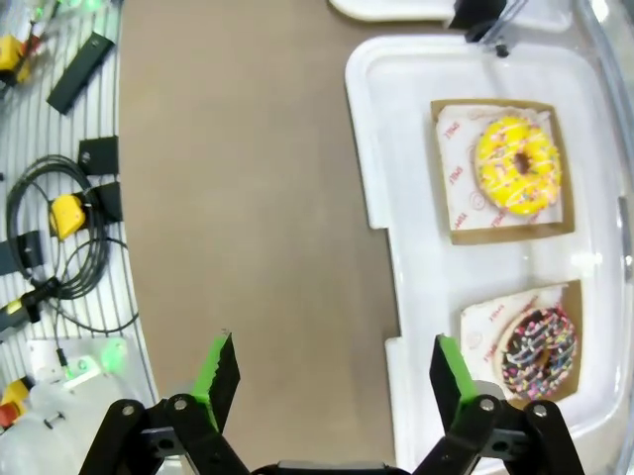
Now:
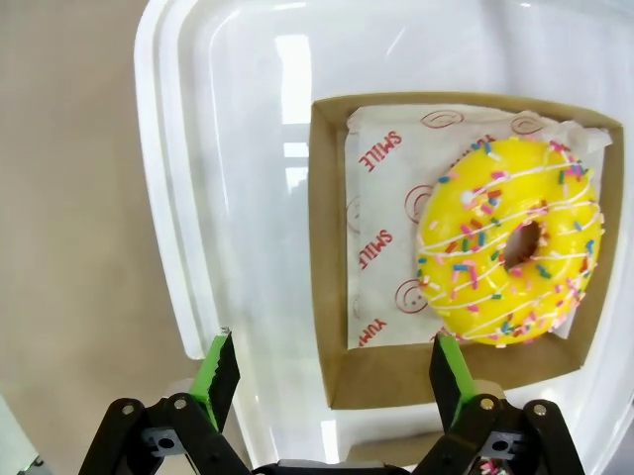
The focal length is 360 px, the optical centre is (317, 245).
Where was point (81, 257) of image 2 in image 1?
[285, 192]
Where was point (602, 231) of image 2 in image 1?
[558, 154]
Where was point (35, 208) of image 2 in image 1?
[249, 163]
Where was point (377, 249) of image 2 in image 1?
[457, 175]
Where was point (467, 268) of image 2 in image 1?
[500, 165]
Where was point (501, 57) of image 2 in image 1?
[495, 89]
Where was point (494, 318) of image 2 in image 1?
[518, 189]
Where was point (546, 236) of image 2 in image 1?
[530, 157]
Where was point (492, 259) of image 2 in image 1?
[510, 161]
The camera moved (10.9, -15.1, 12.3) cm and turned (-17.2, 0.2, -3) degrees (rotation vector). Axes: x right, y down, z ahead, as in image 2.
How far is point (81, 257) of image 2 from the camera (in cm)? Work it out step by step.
Match in image 1: (285, 192)
Lens distortion: too large to triangulate
Estimated depth ~ 17.4 cm
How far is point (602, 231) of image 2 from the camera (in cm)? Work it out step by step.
Match in image 1: (558, 154)
Lens distortion: too large to triangulate
Estimated depth ~ 13.0 cm
